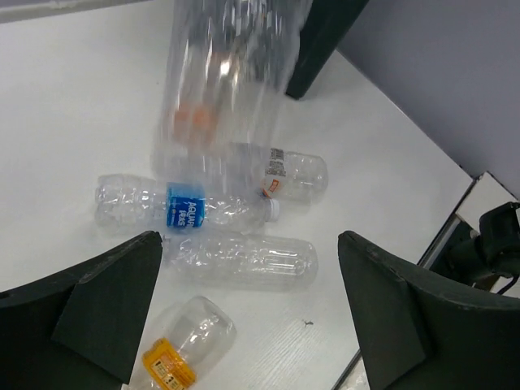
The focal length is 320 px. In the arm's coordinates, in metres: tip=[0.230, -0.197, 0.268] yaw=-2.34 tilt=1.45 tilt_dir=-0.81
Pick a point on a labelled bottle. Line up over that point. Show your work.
Labelled bottle: at (134, 203)
Where the gripper would land: (185, 329)
Error right in the picture ≈ -0.077 m
Error up in the picture ≈ 0.123 m
Picture right, in the arm's axes = (cos(yaw), sin(yaw)) = (cos(-2.34), sin(-2.34)) = (-0.696, -0.718)
Picture up, in the arm's axes = (-sin(yaw), cos(yaw)) = (0.718, -0.696)
Move = error right · picture right + error up · picture up = -0.077 · (-0.696, -0.718) + 0.123 · (0.718, -0.696) = (0.142, -0.030) m
New position = tip + move = (0.230, -0.197) + (0.142, -0.030) = (0.372, -0.227) m
Length of the move = √(0.142² + (-0.030)²) = 0.145 m
Lined up already (within 0.02 m)? 0.145 ≥ 0.02, so no
